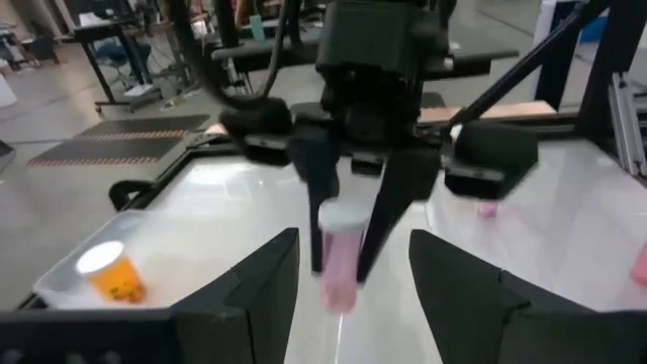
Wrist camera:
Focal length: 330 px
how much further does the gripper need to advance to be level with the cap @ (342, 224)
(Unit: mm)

About 54 mm.

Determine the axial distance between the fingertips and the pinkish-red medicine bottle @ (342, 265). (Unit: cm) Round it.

5 cm ahead.

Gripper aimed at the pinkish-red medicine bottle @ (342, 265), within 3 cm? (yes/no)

no

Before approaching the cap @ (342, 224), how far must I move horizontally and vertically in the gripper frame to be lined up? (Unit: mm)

It's 2 mm left and 21 mm down in the gripper's frame.

